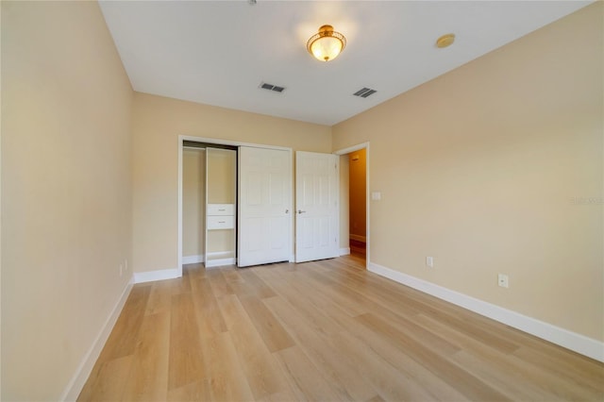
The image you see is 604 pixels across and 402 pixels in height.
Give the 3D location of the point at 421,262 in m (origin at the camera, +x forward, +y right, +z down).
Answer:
(3.05, 1.60, 0.83)

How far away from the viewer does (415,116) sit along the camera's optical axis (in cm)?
313

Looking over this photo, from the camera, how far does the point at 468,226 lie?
8.38 feet

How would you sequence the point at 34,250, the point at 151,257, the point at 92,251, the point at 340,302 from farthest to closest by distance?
the point at 151,257 > the point at 340,302 > the point at 92,251 > the point at 34,250

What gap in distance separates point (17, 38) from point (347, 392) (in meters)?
2.38

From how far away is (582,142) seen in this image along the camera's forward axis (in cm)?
182

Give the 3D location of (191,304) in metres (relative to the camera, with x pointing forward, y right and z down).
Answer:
(2.61, -1.27, 1.18)

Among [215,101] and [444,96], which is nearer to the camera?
[444,96]

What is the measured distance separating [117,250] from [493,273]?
393 cm

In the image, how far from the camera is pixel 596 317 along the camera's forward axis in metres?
1.74

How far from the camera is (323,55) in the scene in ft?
6.99

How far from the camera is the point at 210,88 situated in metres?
3.20

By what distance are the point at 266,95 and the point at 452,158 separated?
2666 millimetres

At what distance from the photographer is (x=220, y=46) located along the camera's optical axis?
7.64 feet

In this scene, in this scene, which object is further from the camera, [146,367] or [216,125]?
[216,125]

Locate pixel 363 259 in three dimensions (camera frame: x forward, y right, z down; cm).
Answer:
(462, 125, 118)

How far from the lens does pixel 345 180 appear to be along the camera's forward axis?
4.93m

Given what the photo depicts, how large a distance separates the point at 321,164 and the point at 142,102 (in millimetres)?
3088

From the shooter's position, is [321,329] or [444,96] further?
[444,96]

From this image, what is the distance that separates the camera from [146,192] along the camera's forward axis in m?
3.33

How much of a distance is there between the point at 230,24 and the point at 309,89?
4.65 ft

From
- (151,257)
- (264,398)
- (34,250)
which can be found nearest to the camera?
(34,250)

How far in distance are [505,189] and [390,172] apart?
4.80ft
